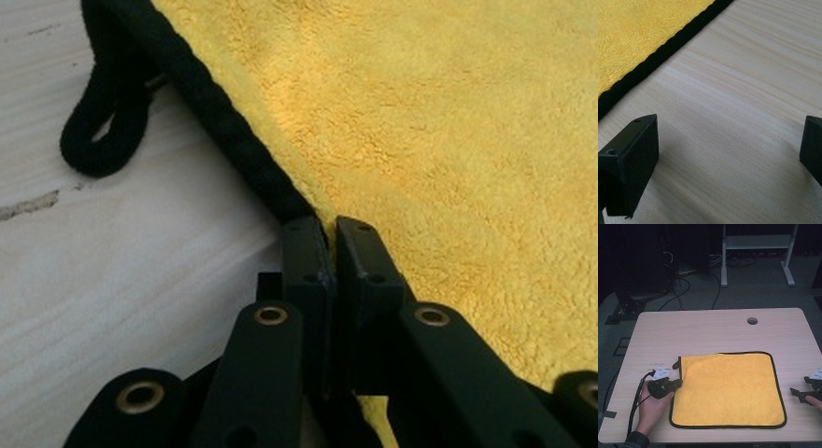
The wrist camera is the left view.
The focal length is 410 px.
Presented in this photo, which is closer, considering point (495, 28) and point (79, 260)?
point (79, 260)

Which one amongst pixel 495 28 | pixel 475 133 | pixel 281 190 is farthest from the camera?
pixel 495 28

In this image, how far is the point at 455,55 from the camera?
18.2 centimetres

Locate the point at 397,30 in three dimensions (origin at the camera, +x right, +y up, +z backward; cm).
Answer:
(4.5, 8.9, -18.6)

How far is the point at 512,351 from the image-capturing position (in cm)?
11.3

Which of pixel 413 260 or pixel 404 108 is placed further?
pixel 404 108

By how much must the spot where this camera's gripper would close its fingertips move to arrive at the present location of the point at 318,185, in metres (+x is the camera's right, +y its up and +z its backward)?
(-0.001, 0.019, -0.009)

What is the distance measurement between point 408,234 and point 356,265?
5.5 centimetres

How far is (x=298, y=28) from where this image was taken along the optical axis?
175 millimetres

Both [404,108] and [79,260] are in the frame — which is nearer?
[79,260]

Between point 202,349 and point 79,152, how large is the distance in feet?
0.245

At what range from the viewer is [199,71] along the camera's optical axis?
0.100 metres

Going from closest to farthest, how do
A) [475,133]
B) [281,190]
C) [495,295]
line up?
[281,190] → [495,295] → [475,133]

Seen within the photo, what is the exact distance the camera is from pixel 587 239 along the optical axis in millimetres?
137

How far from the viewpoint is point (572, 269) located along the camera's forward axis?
0.129m

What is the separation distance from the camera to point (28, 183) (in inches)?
4.84

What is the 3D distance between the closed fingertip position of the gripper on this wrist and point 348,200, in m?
0.027

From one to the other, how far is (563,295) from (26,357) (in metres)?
0.150

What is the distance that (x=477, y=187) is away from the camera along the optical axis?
0.470 ft

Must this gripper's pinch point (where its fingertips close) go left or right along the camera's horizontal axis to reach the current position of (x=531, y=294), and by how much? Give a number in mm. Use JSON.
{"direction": "right", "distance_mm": 63}

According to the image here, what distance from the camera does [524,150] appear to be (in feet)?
0.511

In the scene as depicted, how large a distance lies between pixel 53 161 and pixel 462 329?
0.128 meters

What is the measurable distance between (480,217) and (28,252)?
139mm

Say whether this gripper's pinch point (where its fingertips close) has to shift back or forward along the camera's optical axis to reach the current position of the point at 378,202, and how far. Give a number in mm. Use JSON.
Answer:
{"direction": "forward", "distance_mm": 21}

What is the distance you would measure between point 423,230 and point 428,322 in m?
0.064

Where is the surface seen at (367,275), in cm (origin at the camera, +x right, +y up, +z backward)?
(1.3, -1.0, -7.6)

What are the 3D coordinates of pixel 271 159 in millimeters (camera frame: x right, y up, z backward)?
(-7, 16, -100)
